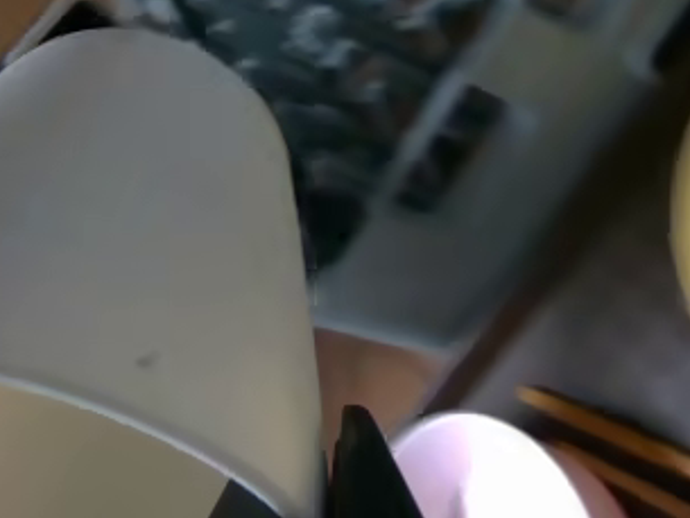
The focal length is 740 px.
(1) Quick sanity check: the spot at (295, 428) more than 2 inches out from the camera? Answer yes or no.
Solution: yes
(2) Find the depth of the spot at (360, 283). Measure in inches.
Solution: approx. 12.2 inches
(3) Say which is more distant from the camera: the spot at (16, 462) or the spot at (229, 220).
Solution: the spot at (16, 462)
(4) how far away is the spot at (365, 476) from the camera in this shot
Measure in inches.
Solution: approx. 3.1 inches
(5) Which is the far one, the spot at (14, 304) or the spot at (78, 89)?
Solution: the spot at (78, 89)
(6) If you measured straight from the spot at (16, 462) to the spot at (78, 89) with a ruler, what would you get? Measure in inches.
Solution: approx. 2.4 inches
